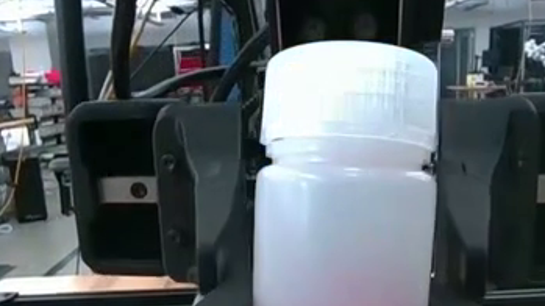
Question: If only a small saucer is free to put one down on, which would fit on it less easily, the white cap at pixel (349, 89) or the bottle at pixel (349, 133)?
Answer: the bottle

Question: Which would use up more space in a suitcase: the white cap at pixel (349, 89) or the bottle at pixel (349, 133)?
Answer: the bottle

